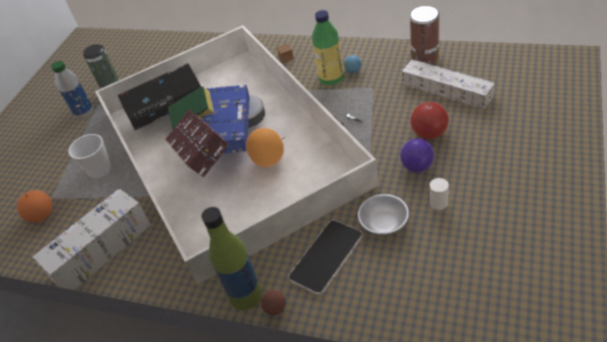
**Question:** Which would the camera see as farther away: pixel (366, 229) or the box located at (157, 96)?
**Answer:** The box located at (157, 96).

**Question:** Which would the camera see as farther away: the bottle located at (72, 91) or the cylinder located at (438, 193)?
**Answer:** The bottle.

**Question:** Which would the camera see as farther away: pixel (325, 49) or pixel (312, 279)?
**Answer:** Pixel (325, 49).

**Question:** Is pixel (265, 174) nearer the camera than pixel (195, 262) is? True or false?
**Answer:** False.

